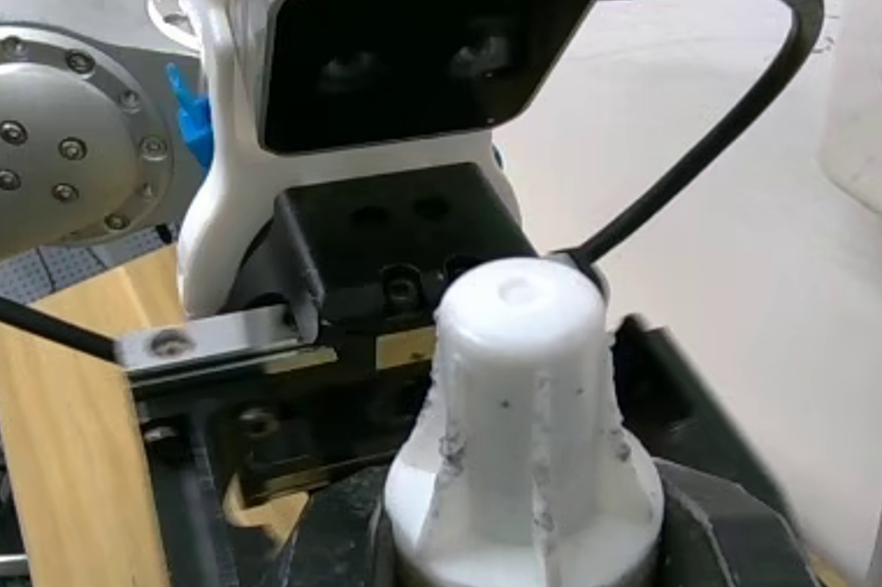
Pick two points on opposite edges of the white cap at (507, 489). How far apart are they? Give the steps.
True size ≈ 2.5 cm
Edges: (386, 489), (660, 489)
Apparent size = 660 - 386 = 274 px
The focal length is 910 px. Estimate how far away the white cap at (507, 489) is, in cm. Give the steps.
Depth = focal length * true size / apparent size = 910 * 2.5 / 274 = 8.3 cm
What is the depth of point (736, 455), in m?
0.137
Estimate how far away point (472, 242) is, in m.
0.147
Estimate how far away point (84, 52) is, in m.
0.187
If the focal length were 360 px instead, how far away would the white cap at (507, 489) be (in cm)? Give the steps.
Depth = focal length * true size / apparent size = 360 * 2.5 / 274 = 3.3 cm
